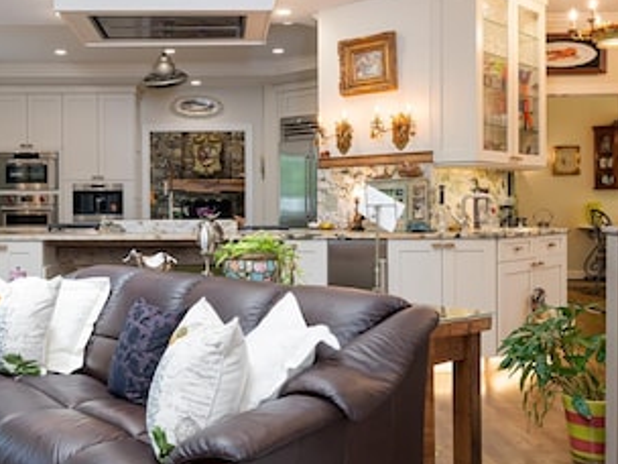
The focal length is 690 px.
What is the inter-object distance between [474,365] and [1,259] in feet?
12.3

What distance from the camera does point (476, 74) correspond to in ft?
17.0

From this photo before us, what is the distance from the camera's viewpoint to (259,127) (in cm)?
865

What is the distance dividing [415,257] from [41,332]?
287cm

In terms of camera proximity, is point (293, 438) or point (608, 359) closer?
point (293, 438)

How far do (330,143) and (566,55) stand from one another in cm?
241

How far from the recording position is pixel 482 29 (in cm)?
521

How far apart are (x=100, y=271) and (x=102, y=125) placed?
566 cm

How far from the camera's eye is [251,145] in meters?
8.66

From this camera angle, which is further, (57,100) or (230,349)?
(57,100)

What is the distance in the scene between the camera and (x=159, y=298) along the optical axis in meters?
2.58

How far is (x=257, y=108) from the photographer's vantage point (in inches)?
341

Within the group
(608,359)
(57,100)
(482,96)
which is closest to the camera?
(608,359)

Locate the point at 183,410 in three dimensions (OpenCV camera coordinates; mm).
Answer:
(-316, 448, 1704)

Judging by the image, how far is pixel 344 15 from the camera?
5669 millimetres

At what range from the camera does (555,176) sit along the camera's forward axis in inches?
399

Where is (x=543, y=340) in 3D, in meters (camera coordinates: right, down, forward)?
(0.97, 0.46, 3.10)

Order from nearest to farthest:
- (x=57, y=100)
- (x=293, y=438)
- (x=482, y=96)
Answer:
(x=293, y=438) → (x=482, y=96) → (x=57, y=100)

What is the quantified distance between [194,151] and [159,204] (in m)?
0.79

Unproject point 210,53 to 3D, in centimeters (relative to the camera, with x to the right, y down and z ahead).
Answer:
(-108, -190, 745)

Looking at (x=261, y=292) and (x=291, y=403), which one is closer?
(x=291, y=403)

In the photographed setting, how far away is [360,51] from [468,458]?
12.7ft

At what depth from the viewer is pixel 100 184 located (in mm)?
8243
